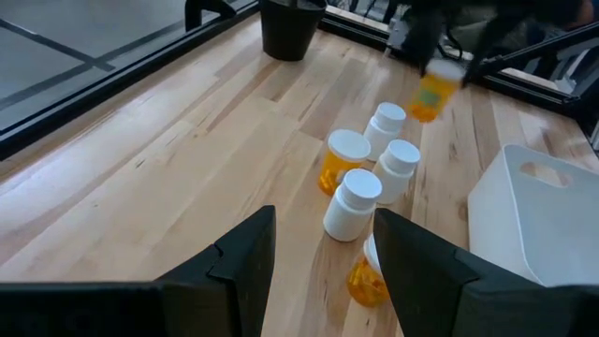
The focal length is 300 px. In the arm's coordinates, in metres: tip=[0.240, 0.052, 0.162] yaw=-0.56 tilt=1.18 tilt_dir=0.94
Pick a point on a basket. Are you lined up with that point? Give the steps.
Basket: pixel (533, 215)
Going straight down, the gripper lands: below the image
Offset right in the image ≈ 0.307 m
Offset up in the image ≈ 0.169 m
Image right, in the arm's axes = (cos(yaw), sin(yaw)) = (cos(-0.56), sin(-0.56)) = (0.847, -0.531)
Image up, in the arm's axes = (-sin(yaw), cos(yaw)) = (0.531, 0.847)
Move = offset right × image right + offset up × image up = 0.307 × (0.847, -0.531) + 0.169 × (0.531, 0.847) = (0.350, -0.020) m
Goal = tip + move = (0.240, 0.052) + (0.350, -0.020) = (0.590, 0.032) m
Distance to move = √(0.350² + (-0.020)²) = 0.351 m
Lined up (within 0.02 m)? 0.351 ≥ 0.02, so no
